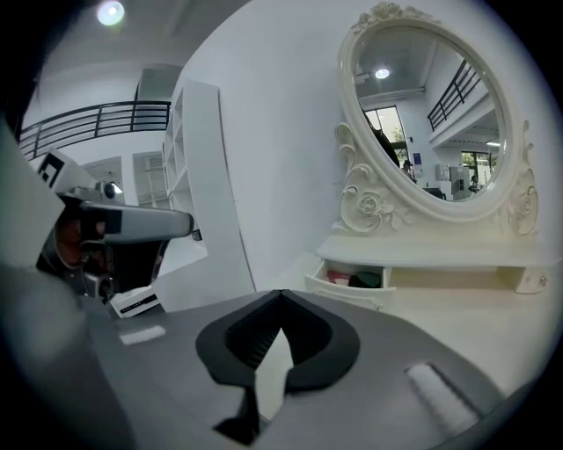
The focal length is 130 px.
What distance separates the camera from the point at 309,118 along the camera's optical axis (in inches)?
15.49

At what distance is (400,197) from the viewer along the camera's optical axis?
259 mm

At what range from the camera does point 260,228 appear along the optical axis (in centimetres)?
72.7

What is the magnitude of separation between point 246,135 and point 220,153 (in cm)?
24.1

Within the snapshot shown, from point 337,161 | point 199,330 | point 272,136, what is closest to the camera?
point 199,330

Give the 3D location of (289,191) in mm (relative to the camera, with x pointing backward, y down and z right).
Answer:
(-540, -144, 35)

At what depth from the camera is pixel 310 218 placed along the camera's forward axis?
1.667ft

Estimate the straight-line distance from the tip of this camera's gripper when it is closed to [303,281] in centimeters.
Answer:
29.4

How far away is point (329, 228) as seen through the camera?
46.5cm

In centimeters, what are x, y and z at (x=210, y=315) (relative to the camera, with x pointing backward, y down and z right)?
(-6.1, 5.1, -4.0)

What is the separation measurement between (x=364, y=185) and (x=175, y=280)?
91.9cm

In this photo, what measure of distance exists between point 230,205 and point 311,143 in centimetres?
61.1

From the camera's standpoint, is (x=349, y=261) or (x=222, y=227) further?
(x=222, y=227)

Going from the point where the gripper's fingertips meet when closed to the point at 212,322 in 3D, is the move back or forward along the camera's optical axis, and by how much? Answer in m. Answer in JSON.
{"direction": "back", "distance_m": 0.052}

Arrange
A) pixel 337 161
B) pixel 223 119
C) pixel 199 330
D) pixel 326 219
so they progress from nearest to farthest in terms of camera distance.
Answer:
pixel 199 330 < pixel 337 161 < pixel 326 219 < pixel 223 119

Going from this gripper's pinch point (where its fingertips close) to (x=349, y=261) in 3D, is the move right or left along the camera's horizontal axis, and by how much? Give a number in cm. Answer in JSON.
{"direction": "right", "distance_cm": 15.4}

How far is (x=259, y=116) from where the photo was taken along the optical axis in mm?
524

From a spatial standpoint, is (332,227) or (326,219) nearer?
(332,227)

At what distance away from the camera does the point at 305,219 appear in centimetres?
52.5

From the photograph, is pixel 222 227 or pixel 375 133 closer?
pixel 375 133

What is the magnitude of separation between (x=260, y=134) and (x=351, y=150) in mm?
445

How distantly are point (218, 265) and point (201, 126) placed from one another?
2.867 feet

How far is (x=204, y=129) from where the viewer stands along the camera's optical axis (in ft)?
2.102

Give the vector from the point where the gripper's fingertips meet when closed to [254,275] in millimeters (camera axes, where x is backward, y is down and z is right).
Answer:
(-816, 312, -187)

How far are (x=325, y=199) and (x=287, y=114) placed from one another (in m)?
0.376

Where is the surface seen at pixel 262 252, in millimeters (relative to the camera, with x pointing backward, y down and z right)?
(-776, 162, -112)

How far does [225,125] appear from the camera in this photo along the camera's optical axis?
0.702 meters
